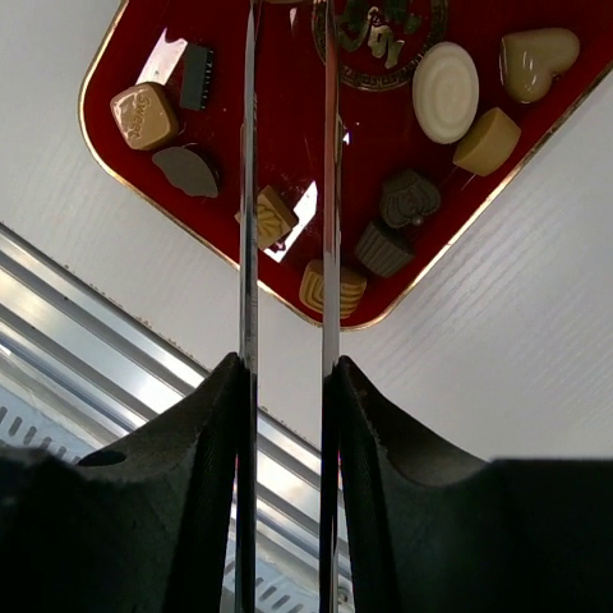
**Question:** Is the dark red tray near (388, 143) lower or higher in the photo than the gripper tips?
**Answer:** Higher

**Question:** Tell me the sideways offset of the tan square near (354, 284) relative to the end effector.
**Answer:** Right: 2.7cm

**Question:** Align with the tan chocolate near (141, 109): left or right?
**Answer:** Left

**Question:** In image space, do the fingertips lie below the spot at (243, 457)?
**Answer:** No

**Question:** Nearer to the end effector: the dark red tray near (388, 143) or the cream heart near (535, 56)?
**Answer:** The dark red tray

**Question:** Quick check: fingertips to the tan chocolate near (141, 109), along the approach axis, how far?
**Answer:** Around 12.4cm

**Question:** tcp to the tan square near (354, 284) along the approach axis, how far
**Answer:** Around 6.7cm

